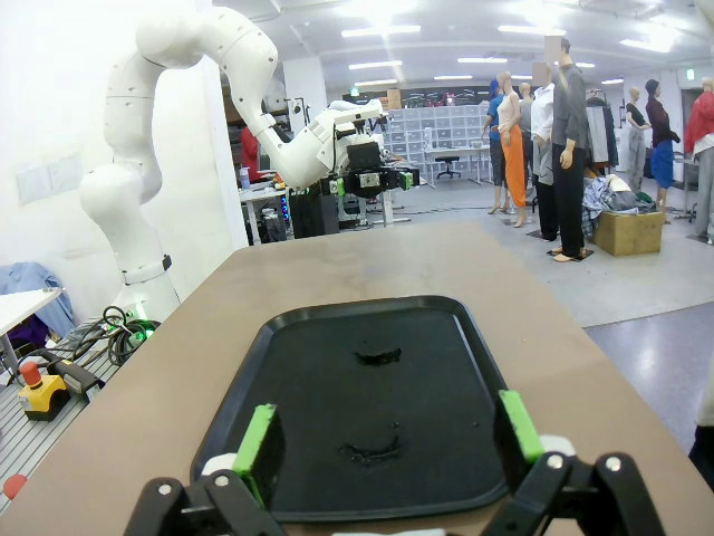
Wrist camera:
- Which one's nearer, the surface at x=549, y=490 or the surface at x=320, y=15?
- Pretty sure it's the surface at x=549, y=490.
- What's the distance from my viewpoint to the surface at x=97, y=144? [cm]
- Looks like 174 cm.
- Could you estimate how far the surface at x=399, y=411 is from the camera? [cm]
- Roughly 33 cm from the viewpoint.
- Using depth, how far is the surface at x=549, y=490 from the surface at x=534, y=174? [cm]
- Roughly 386 cm.
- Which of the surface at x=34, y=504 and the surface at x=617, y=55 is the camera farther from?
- Probably the surface at x=617, y=55.
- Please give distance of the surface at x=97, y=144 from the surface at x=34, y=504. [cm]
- Just about 203 cm.
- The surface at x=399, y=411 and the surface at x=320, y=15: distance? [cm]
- Approximately 449 cm.
